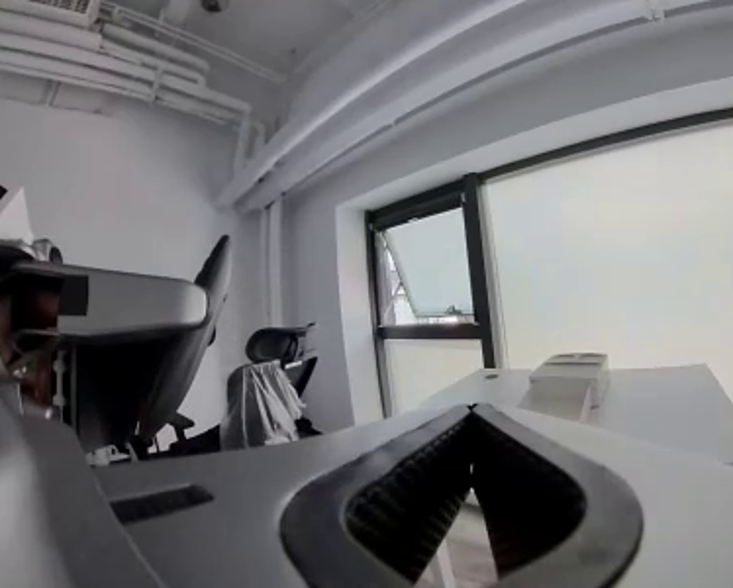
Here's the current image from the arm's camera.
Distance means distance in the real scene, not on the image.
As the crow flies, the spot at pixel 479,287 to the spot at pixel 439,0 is 1653 millimeters.
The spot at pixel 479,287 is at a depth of 1489 millimeters.
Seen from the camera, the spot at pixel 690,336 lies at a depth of 745 millimeters.
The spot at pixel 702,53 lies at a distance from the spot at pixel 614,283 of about 1051 millimeters.
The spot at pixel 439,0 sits 1171 millimeters from the camera.
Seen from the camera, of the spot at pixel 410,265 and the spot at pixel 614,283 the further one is the spot at pixel 410,265.
